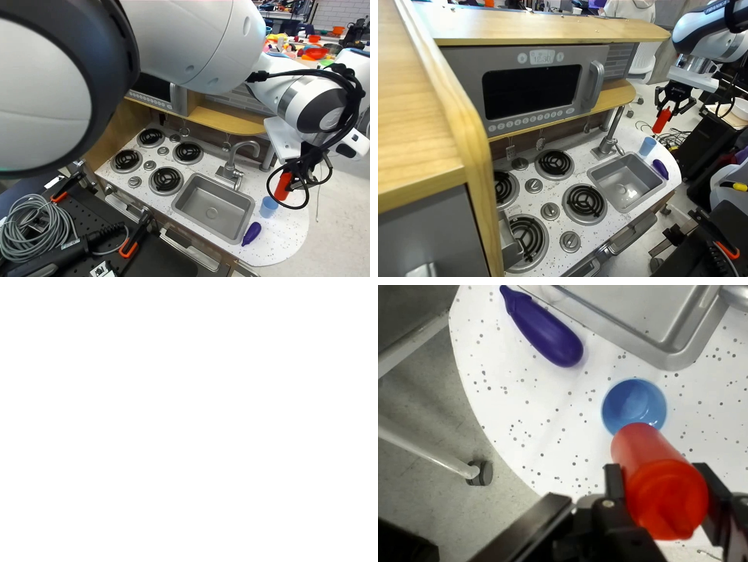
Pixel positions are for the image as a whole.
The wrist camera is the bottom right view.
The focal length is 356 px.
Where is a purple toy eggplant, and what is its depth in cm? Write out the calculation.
Pixel: (544, 333)
Edges: (503, 299), (579, 361)
Size in pixels = √((579 - 503)² + (361 - 299)²) = 98 px
True size ≈ 7.8 cm
Depth = focal length · true size / size in pixels = 356 · 7.8 / 98 = 28.3 cm
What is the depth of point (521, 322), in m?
0.29
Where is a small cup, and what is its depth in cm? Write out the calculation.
Pixel: (635, 399)
Edges: (601, 409), (665, 401)
Size in pixels = √((665 - 601)² + (409 - 401)²) = 64 px
True size ≈ 4.6 cm
Depth = focal length · true size / size in pixels = 356 · 4.6 / 64 = 25.6 cm
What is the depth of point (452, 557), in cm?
99.2
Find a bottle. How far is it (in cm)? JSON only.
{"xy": [668, 498], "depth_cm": 14.1}
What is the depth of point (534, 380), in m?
0.32
